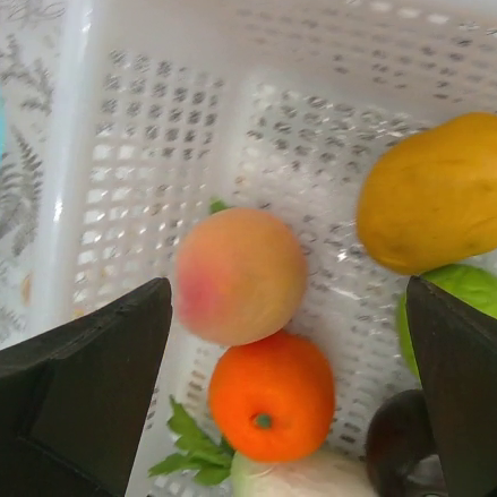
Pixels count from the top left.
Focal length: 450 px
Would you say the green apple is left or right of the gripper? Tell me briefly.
Should be right.
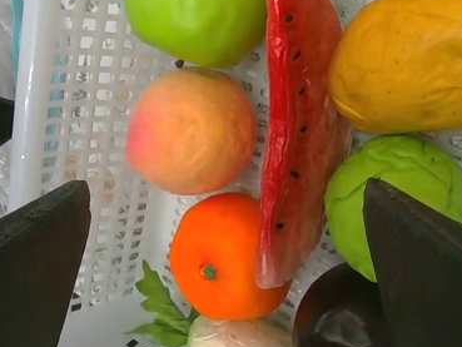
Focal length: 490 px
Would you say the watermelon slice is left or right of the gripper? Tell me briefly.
Should be right.
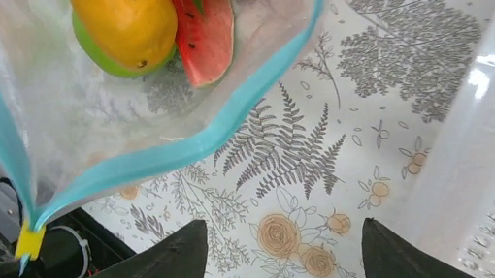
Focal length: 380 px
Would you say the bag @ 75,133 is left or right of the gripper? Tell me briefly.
Should be left.
